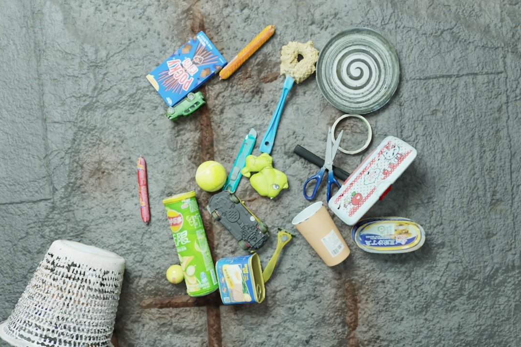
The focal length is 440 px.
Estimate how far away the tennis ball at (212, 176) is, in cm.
93.8
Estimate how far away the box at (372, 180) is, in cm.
90.1
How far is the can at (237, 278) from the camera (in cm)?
94.6
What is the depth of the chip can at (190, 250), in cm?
94.4
